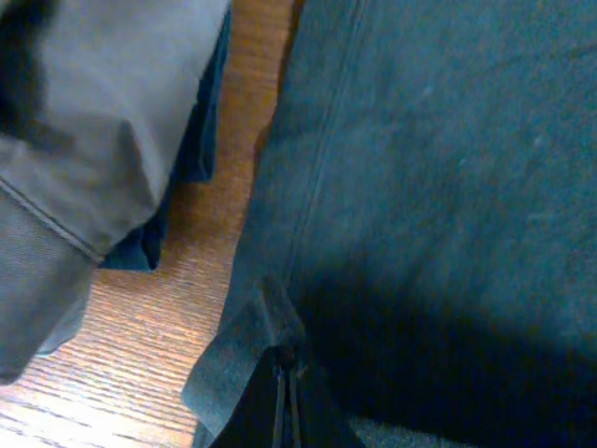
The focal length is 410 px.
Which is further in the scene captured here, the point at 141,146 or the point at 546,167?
the point at 546,167

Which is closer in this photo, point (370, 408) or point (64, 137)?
point (64, 137)

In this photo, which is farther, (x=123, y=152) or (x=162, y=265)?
(x=162, y=265)

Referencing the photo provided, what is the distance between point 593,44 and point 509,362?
0.427ft

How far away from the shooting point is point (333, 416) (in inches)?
2.46

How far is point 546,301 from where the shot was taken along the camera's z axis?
6.05 inches

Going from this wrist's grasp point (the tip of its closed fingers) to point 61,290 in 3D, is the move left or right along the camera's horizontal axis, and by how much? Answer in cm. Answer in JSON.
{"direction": "left", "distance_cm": 5.6}

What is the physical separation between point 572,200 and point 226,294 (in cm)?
14.2

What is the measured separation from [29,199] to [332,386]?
121 millimetres

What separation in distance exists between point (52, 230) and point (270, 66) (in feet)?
0.365

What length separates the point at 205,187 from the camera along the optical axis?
0.552ft

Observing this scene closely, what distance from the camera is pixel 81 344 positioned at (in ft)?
0.549

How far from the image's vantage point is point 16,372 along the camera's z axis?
94 mm

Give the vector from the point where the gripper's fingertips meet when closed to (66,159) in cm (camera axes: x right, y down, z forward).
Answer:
(-5.5, -5.0, 0.3)

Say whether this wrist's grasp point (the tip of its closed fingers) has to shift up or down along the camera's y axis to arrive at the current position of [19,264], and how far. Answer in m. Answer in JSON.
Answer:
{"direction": "up", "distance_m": 0.024}

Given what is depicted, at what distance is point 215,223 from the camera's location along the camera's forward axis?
6.57 inches

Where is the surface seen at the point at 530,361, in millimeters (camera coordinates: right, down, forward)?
(87, 52, 152)

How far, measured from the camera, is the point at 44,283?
0.094 m

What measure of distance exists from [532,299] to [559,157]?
57mm

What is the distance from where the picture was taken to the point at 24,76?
0.096 metres

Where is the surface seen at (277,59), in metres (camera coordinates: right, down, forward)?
(-0.009, -0.069, 0.170)

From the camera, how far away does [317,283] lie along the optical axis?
159mm

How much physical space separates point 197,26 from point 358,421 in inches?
5.69

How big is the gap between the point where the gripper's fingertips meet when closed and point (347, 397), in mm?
72

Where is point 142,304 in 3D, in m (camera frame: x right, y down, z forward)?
(-0.065, 0.033, 0.167)
